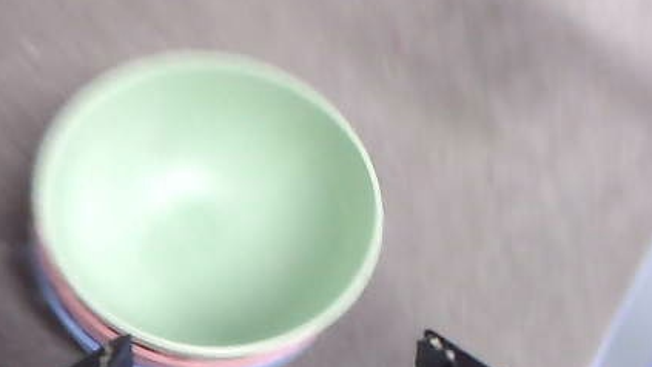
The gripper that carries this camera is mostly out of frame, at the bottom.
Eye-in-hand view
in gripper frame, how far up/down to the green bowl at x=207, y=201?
Move 5.9 centimeters down.
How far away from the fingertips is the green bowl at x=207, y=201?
26.9 centimeters in a straight line.
